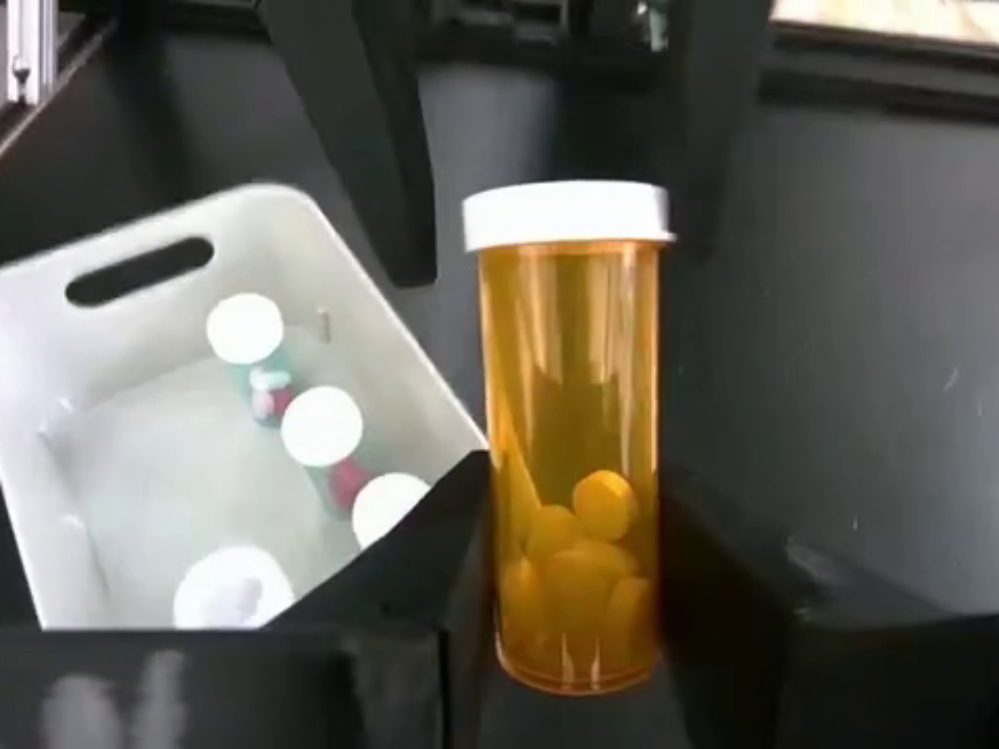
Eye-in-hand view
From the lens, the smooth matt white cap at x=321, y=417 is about 235 mm away.
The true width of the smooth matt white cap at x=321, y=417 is 28 mm.
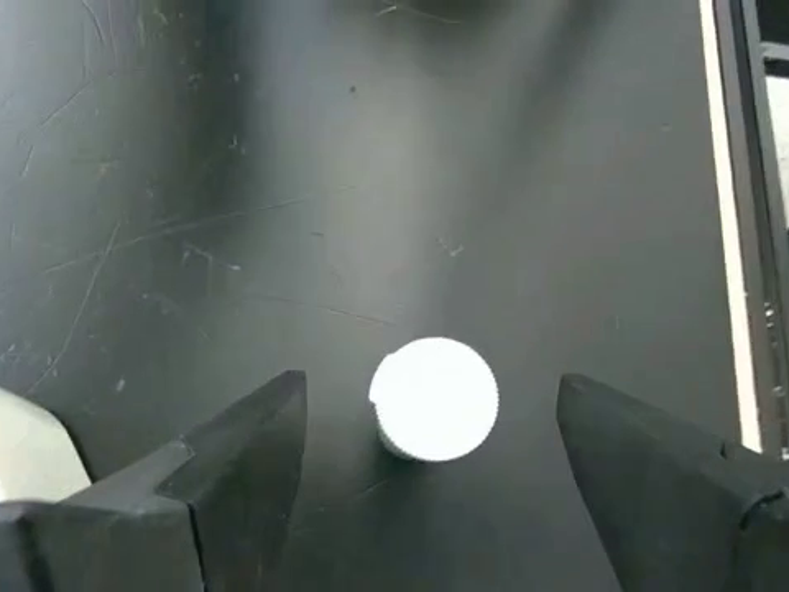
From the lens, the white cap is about 111 mm away.
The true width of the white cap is 27 mm.
